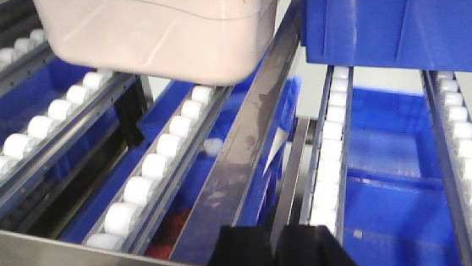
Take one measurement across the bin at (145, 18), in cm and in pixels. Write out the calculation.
True span ≈ 28.7 cm
Edges: (41, 18), (275, 18)
Span in the image = 275 - 41 = 234 px
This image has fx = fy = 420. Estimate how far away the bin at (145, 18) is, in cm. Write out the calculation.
Depth = focal length * true span / span in the image = 420 * 28.7 / 234 = 51.5 cm
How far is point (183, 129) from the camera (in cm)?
46.3
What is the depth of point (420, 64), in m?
0.584
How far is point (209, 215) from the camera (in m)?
0.325
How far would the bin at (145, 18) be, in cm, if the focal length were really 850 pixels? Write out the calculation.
Depth = focal length * true span / span in the image = 850 * 28.7 / 234 = 104.3 cm
